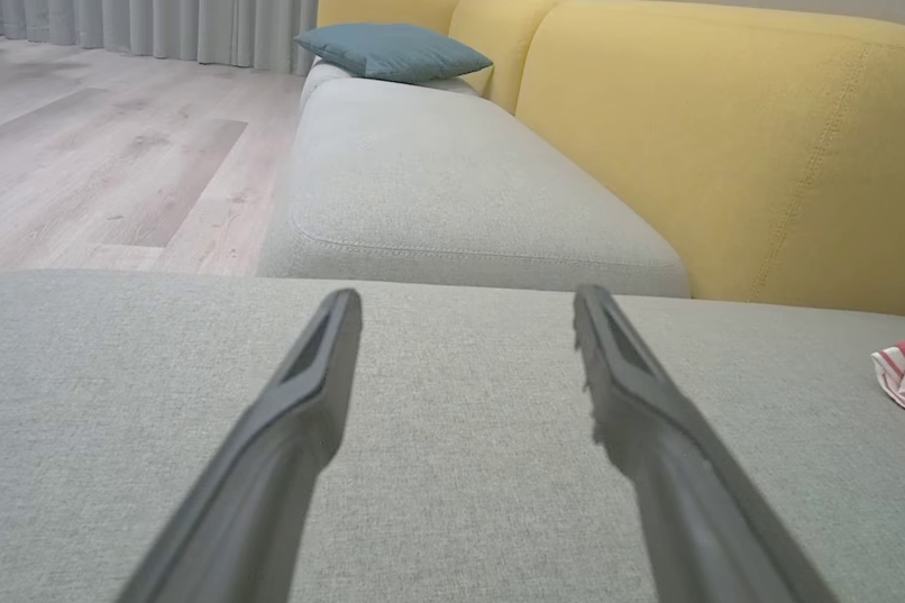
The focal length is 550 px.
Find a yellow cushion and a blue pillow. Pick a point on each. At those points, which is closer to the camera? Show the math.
Yellow cushion: at (785, 133), depth ~ 66.8 cm
Blue pillow: at (401, 54), depth ~ 163.4 cm
Compare the depths: 66.8 < 163.4
Closer: yellow cushion
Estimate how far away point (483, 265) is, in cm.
65.5
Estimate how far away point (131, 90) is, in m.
2.45
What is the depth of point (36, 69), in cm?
251.5
